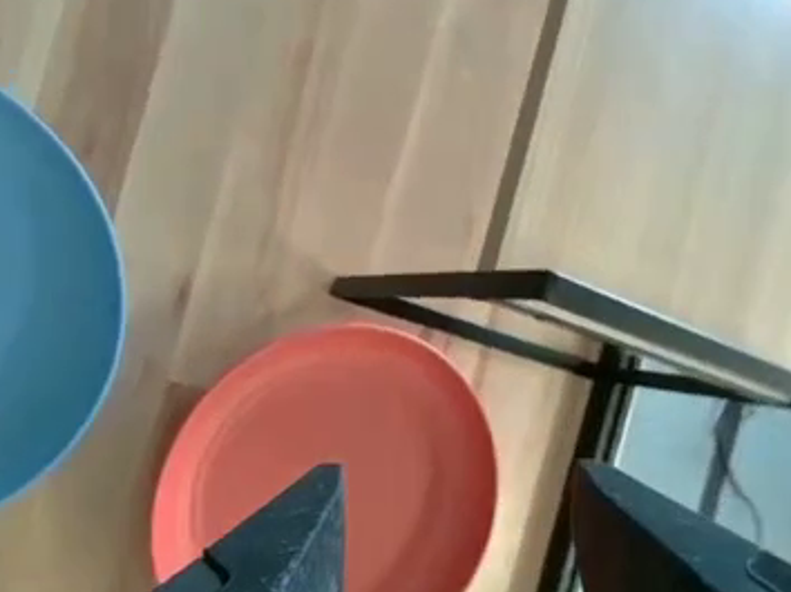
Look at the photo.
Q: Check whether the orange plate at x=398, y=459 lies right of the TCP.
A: No.
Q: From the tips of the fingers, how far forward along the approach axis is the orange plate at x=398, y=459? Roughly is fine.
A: 282 millimeters.
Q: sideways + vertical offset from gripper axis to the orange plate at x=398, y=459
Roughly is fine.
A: Left 11 millimeters; down 142 millimeters.
